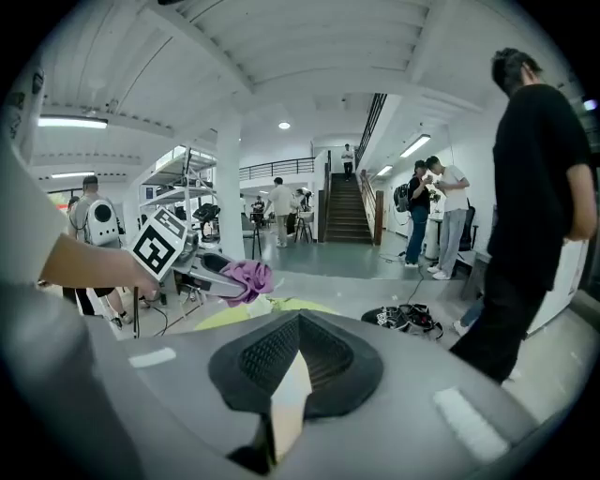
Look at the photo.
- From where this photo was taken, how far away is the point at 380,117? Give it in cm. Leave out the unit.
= 202.8
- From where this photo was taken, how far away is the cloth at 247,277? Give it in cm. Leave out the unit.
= 23.5
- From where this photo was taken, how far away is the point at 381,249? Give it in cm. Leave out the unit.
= 274.9
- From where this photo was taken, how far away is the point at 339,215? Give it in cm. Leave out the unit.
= 402.8
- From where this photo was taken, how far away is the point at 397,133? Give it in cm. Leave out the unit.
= 213.2
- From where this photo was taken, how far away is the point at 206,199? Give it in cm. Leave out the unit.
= 645.4
